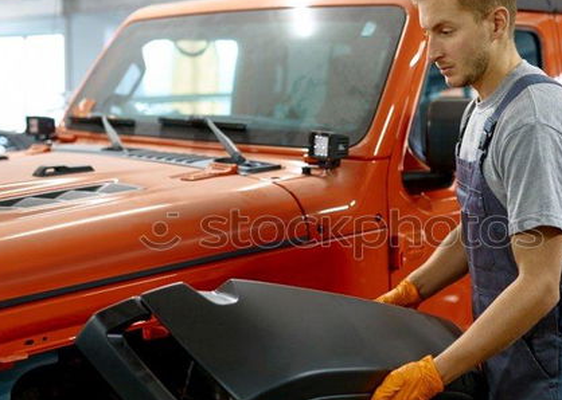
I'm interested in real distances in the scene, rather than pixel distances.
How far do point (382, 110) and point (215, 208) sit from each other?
66 centimetres

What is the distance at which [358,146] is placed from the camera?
2520 mm

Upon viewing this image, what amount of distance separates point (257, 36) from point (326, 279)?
106 centimetres

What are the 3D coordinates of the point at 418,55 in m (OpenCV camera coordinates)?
(0.42, -0.44, 2.62)

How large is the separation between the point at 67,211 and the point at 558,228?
114 cm

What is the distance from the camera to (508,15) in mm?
1841

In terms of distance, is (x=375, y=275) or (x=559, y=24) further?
(x=559, y=24)

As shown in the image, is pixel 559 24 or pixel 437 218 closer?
pixel 437 218

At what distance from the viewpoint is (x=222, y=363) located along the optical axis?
5.40ft

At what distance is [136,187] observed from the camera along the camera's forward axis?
2371 mm

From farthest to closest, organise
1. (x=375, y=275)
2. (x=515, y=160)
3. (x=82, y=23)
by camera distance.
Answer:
(x=82, y=23), (x=375, y=275), (x=515, y=160)

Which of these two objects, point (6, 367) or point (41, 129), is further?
point (41, 129)

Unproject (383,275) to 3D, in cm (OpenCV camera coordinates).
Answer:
(30, 22, 247)

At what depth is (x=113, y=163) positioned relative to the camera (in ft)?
9.10

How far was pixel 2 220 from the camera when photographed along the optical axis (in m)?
2.06

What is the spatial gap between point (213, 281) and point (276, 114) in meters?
0.85

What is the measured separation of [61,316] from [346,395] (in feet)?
2.13

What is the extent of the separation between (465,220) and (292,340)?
1.86 feet

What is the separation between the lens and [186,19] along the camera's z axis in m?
3.36

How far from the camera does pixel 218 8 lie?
3.26 m

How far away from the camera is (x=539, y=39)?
9.90ft

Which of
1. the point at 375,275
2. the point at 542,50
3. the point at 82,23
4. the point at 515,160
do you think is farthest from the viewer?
the point at 82,23

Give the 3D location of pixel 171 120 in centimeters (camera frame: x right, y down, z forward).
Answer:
(-38, -28, 304)
